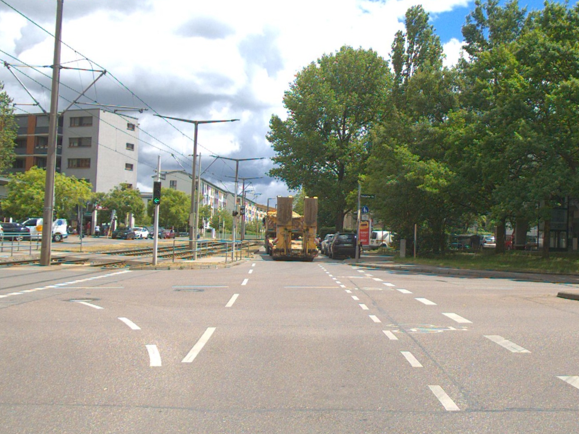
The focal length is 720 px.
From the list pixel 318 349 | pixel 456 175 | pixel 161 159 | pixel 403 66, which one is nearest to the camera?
pixel 318 349

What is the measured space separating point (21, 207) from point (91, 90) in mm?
40736

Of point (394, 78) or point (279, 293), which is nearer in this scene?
point (279, 293)

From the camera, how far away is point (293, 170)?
76.6 m

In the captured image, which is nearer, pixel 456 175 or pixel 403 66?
pixel 456 175

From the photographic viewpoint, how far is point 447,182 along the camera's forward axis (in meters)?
36.6

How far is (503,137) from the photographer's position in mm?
35874

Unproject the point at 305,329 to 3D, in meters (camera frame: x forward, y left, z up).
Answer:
(10.98, -0.25, -1.63)

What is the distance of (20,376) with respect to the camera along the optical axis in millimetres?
7367

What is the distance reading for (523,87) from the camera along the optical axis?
34193mm

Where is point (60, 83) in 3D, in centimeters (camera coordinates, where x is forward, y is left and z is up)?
(2725, 840, 469)

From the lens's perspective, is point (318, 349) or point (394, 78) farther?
point (394, 78)

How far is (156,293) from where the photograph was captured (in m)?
17.2

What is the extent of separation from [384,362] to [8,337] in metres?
5.13

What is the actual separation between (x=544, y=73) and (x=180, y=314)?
25349mm

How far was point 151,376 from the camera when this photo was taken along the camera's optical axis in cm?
739

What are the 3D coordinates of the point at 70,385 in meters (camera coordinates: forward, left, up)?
(6.95, 2.05, -1.51)

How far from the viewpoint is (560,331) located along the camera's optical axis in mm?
10775

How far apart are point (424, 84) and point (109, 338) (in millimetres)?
35987

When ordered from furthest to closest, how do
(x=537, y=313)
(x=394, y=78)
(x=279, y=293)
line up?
(x=394, y=78) > (x=279, y=293) > (x=537, y=313)

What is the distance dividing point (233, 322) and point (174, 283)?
9290mm

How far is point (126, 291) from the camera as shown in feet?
58.1

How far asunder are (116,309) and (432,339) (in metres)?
6.27
